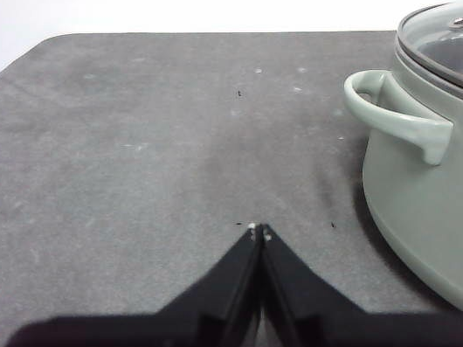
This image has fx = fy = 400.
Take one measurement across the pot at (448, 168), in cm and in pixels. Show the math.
Physical span ≈ 20.3 cm
Opposite edges: (438, 5), (438, 293)
Span in the image = 293 - 5 = 288 px
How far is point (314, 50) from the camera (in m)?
0.649
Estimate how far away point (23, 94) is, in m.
0.504
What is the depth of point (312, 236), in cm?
29.3
